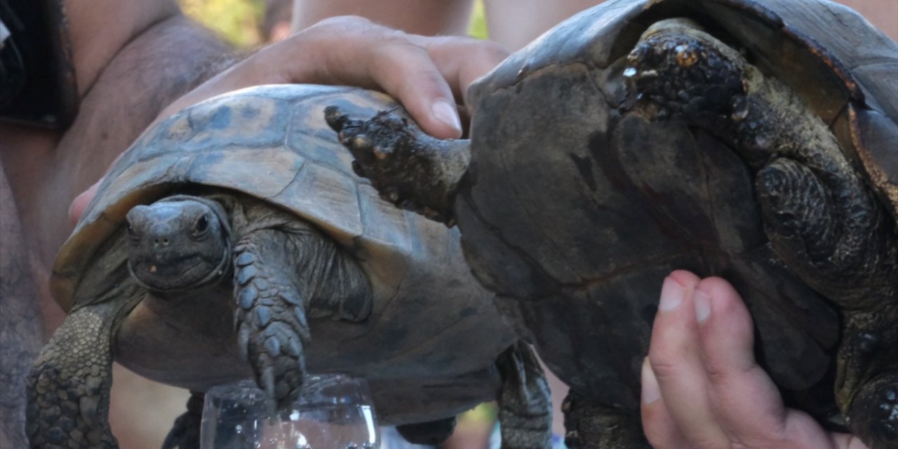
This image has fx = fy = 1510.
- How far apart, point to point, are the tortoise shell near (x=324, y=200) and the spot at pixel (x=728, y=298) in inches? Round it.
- 7 inches
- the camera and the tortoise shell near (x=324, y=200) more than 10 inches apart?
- Yes
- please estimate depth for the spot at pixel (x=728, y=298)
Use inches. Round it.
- 17 inches
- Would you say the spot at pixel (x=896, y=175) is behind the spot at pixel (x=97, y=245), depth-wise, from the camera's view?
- No
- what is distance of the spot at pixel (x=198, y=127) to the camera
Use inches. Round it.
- 23 inches
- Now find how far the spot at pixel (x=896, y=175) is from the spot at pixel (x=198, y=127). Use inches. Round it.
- 11 inches
